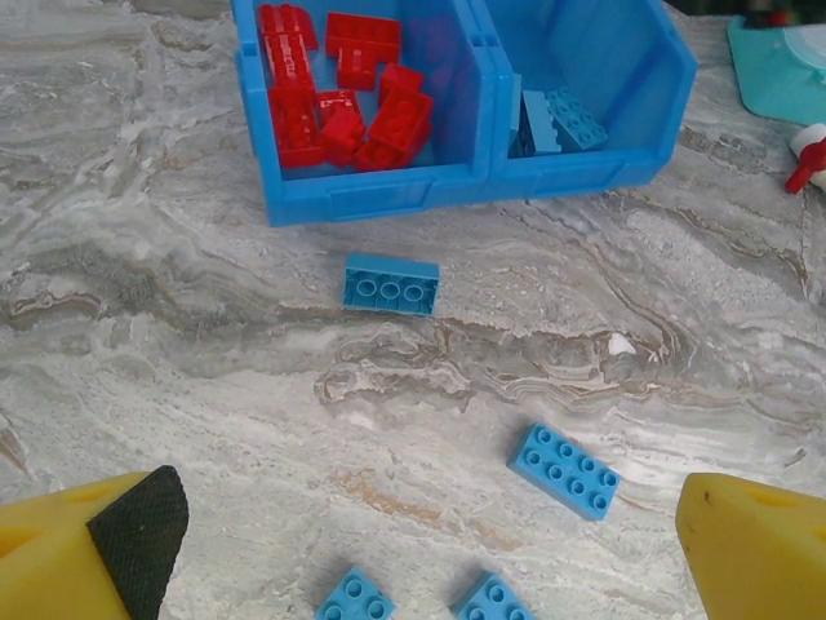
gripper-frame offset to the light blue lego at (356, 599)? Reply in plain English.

Move the gripper 3.6 centimetres left, 18.6 centimetres down and 10.8 centimetres forward.

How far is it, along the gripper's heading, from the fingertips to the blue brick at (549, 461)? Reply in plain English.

Roughly 17.9 centimetres.

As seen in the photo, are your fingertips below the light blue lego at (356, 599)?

No.

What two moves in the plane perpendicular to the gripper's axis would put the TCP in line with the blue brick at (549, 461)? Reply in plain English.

To line the gripper up with the blue brick at (549, 461) in its own frame, it should move 7.9 centimetres right and 15.2 centimetres down.

